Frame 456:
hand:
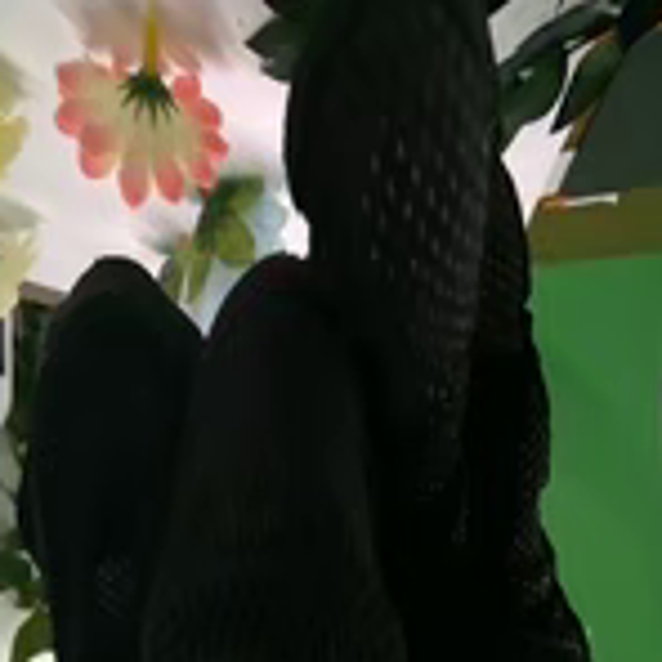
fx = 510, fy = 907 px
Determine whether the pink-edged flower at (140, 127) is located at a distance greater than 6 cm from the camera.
Yes
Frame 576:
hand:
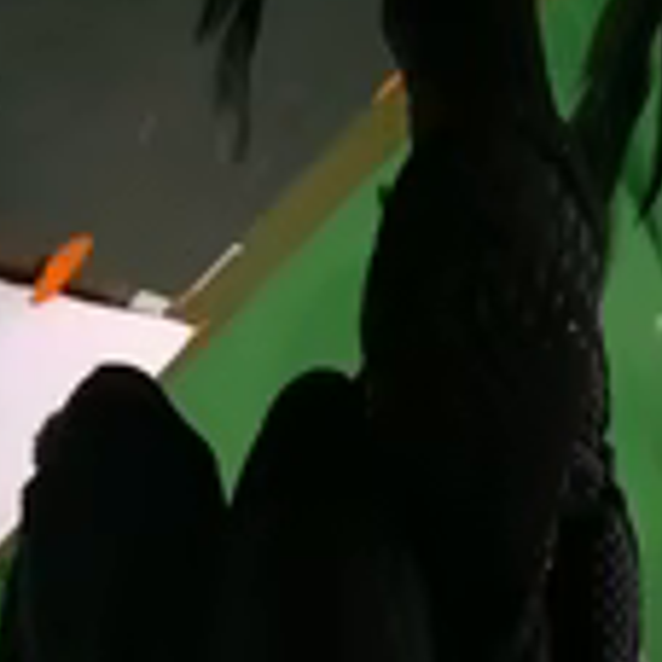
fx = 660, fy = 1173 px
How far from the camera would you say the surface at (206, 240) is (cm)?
27.0 cm
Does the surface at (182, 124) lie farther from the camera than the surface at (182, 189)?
No
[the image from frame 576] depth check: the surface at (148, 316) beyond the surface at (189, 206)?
Yes
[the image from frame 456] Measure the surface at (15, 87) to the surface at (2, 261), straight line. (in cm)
9.4 cm
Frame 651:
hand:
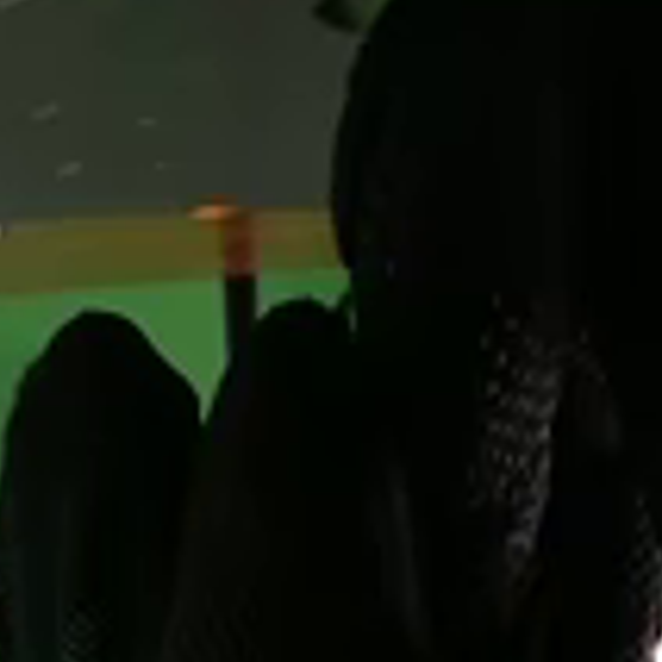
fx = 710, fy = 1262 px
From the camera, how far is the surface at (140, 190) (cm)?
25.6 cm
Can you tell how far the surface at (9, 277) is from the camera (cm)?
33.9 cm
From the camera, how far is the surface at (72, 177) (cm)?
23.8 cm
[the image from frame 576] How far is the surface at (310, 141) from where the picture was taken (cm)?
27.3 cm
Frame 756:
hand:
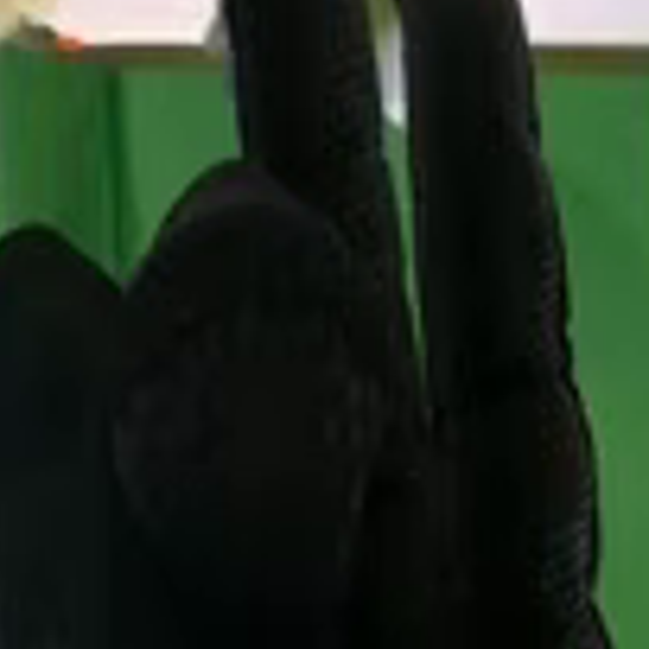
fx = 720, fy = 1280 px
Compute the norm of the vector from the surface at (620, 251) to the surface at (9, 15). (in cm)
114.3 cm
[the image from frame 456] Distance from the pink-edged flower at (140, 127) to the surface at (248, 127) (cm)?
4.7 cm
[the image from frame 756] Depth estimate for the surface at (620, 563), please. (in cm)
119.5 cm
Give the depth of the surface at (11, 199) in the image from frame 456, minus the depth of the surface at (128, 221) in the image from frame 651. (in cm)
-8.2 cm
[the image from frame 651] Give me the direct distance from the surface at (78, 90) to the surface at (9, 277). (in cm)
17.9 cm
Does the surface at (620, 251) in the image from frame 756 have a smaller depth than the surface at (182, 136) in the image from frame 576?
No
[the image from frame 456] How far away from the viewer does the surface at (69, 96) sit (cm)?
11.6 cm
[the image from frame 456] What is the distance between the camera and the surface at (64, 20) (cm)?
11.7 cm
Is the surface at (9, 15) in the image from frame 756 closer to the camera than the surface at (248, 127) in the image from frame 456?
No
